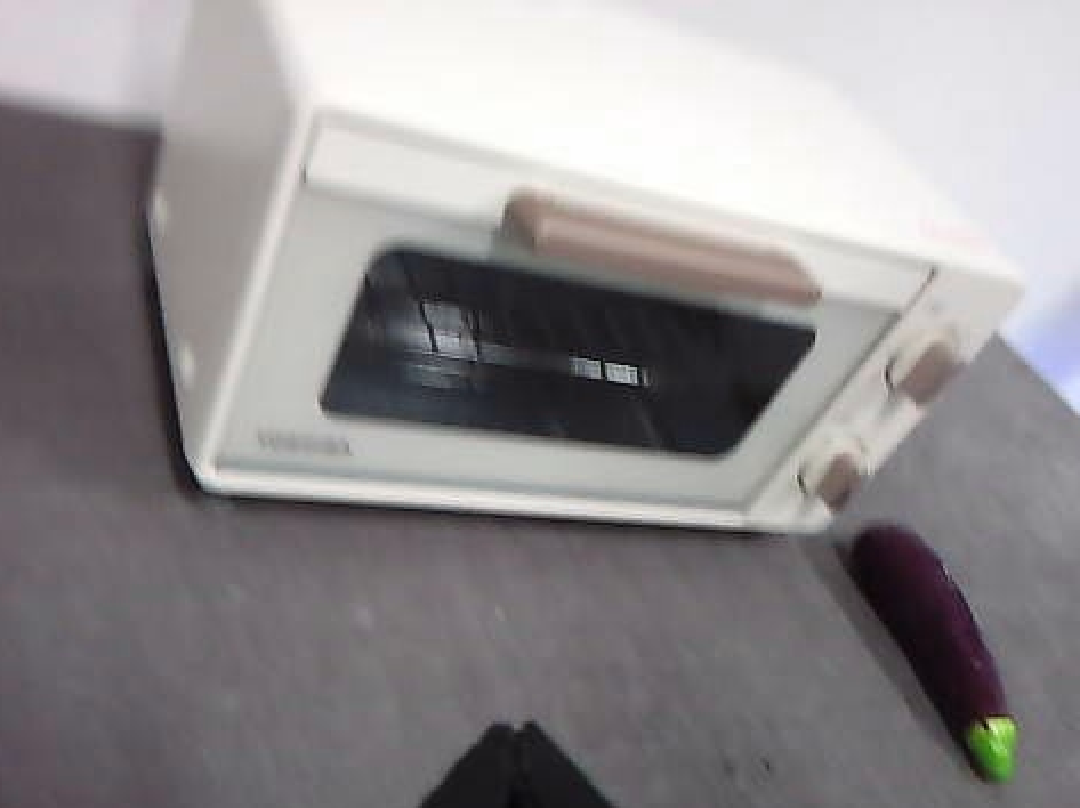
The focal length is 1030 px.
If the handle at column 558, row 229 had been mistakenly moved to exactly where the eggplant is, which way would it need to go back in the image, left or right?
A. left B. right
A
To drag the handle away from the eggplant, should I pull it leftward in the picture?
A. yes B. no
A
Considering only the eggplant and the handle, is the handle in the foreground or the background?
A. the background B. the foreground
B
